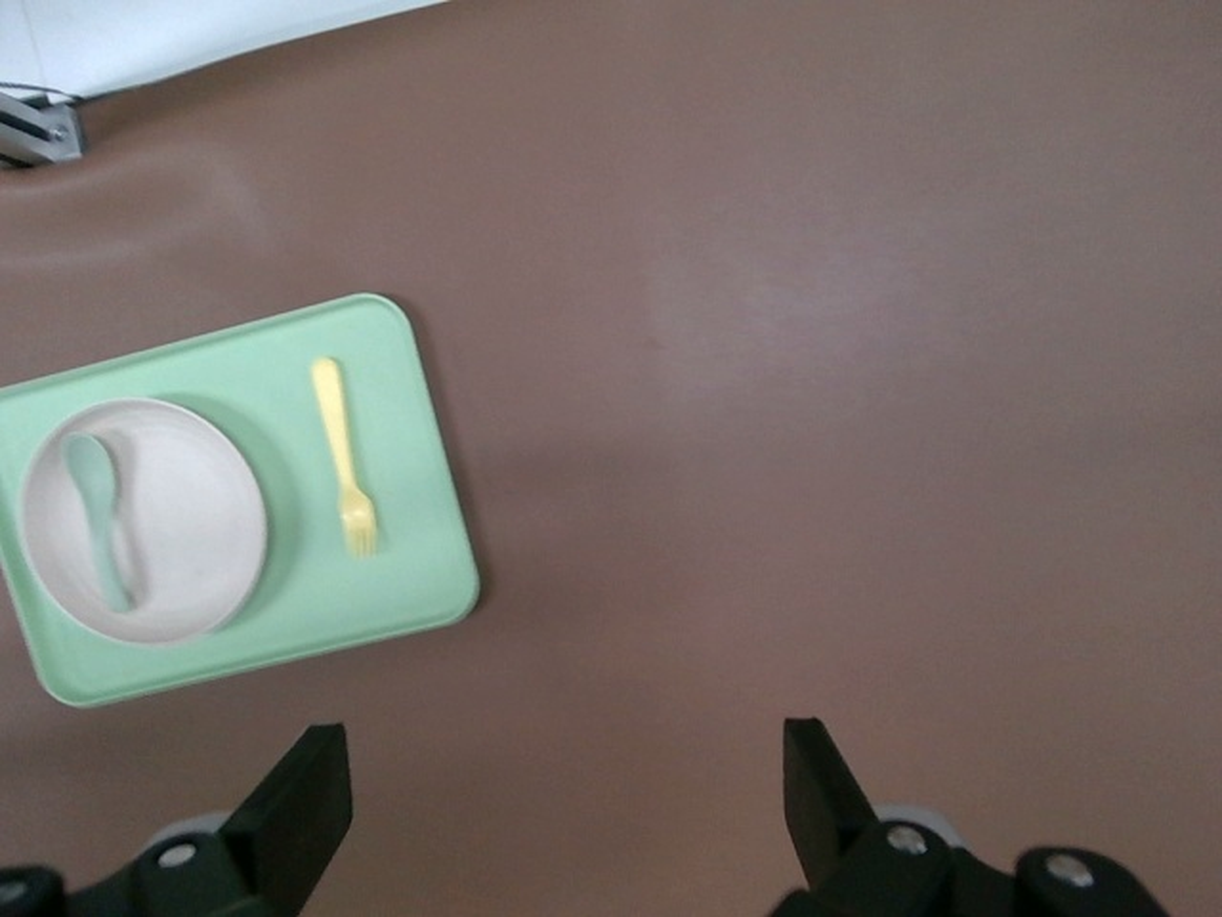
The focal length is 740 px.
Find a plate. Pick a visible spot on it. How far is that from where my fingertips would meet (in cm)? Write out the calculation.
Where the fingertips would meet: at (567, 730), depth ≈ 16.4 cm
Plate: at (182, 526), depth ≈ 59.2 cm
Forward = object depth - fingertip depth = 59.2 - 16.4 = 42.8 cm
Right of the fingertips ≈ -33.9 cm
Down from the fingertips ≈ -0.8 cm
Total distance = √(forward² + right² + down²) = √(42.8² + (-33.9)² + (-0.8)²) = 54.6 cm
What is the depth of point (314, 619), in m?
0.595
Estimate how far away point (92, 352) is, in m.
0.585
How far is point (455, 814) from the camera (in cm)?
60.9
